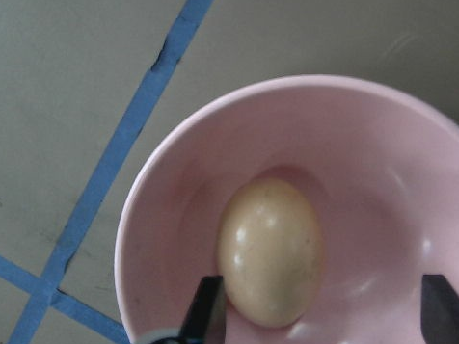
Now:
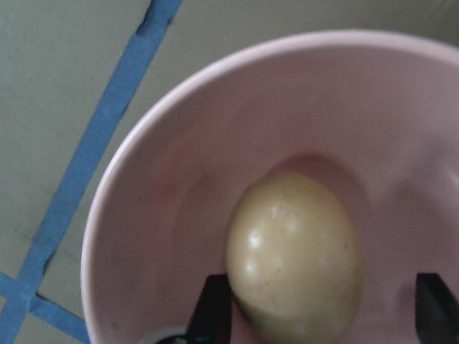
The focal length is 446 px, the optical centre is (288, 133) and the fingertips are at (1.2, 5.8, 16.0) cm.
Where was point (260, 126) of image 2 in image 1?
[249, 144]
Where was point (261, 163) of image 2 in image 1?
[249, 172]
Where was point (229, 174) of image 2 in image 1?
[222, 182]
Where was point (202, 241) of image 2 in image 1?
[201, 236]
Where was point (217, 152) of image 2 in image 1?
[215, 165]
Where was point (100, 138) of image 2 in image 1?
[118, 155]
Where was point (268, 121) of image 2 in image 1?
[255, 140]
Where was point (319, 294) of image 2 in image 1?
[288, 279]
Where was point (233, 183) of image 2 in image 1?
[226, 188]
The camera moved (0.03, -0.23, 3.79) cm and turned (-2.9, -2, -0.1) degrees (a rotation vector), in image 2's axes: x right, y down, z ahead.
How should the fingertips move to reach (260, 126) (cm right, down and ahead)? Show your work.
In image 1: (249, 144)
Lens distortion: small
Corrected for the turn = (249, 144) rotated by (2.9, 2, 0.1) degrees = (265, 121)
Parallax in x = 265 − 260 = 5 px, too small to triangulate
Depth ≈ 14.2 cm
Right of the camera = (x − centre x) × depth / focal length = (260 − 288) × 14.2 / 446 = -0.9 cm
Down from the camera = (y − centre y) × depth / focal length = (126 − 133) × 14.2 / 446 = -0.2 cm
From the fingertips = (right, down, depth) − fingertips = (-0.9, -0.2, 14.2) − (1.2, 5.8, 16.0) = (-2.1, -6.0, -1.8) cm
Between the fingers? no
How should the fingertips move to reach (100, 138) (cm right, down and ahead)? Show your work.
In image 1: (118, 155)
Lens distortion: small
Corrected for the turn = (118, 155) rotated by (2.9, 2, 0.1) degrees = (136, 132)
Parallax in x = 136 − 100 = 36 px
Pixels from centre = 136 − 288 = -152 px
Depth = (focal length × move right − pixels from centre × move ahead) / parallax = (446 × 0.03 − (-152) × 3.79) / 36 = (13.38 − (-576.08)) / 36 = 589.46 / 36 = 16.4 cm
Right of the camera = (x − centre x) × depth / focal length = (100 − 288) × 16.4 / 446 = -6.9 cm
Down from the camera = (y − centre y) × depth / focal length = (138 − 133) × 16.4 / 446 = 0.2 cm
From the fingertips = (right, down, depth) − fingertips = (-6.9, 0.2, 16.4) − (1.2, 5.8, 16.0) = (-8.1, -5.6, 0.4) cm
Between the fingers? no
